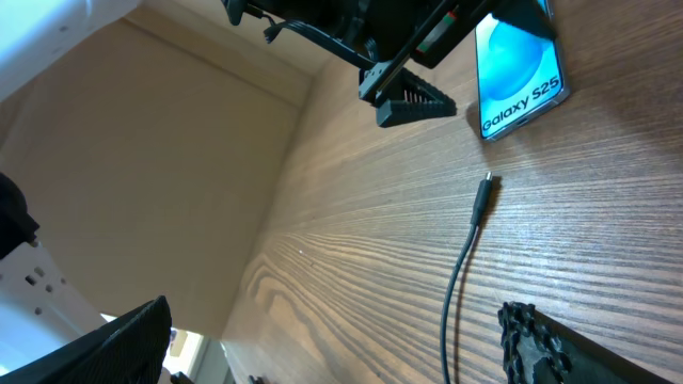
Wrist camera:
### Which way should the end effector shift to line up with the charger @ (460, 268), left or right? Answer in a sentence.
Horizontally, the charger @ (460, 268) is offset from the gripper to the right.

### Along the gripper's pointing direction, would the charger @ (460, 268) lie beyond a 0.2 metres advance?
no

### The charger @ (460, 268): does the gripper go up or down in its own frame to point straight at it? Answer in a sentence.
For pointing at the charger @ (460, 268), the required vertical shift in the tool frame is down.

